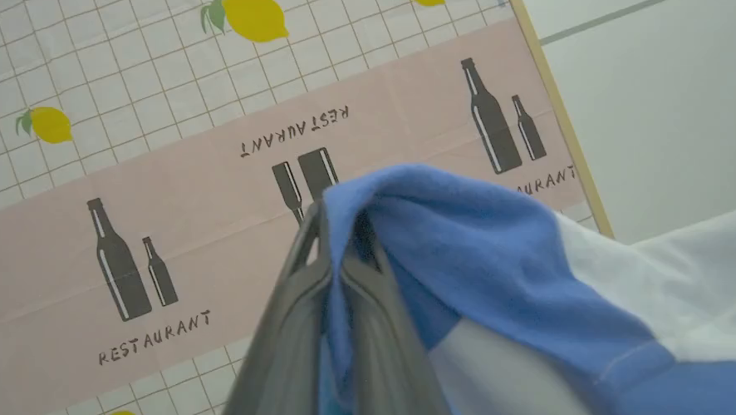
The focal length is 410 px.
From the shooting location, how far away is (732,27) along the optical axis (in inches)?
34.89

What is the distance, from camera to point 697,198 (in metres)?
0.871

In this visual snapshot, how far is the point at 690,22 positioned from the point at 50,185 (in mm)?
1225

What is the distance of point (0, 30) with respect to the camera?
1.652 feet

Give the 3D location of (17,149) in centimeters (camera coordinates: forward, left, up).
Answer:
(51.6, 50.3, 8.2)

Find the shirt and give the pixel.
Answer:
(496, 258)

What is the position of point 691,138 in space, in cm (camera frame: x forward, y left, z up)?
(86.8, -64.8, 14.0)

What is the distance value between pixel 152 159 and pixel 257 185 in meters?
0.156

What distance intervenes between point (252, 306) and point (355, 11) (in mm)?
463

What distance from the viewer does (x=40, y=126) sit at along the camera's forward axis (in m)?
0.520

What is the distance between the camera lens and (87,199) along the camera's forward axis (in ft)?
1.760

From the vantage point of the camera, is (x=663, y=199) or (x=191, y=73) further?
(x=663, y=199)

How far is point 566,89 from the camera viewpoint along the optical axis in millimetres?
827

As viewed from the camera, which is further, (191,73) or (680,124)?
(680,124)

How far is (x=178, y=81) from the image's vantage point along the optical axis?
0.552m

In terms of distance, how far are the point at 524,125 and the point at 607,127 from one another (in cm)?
30.5

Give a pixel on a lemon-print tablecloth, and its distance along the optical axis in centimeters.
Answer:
[40,24], 51.3 centimeters

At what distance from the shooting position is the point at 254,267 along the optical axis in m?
0.581
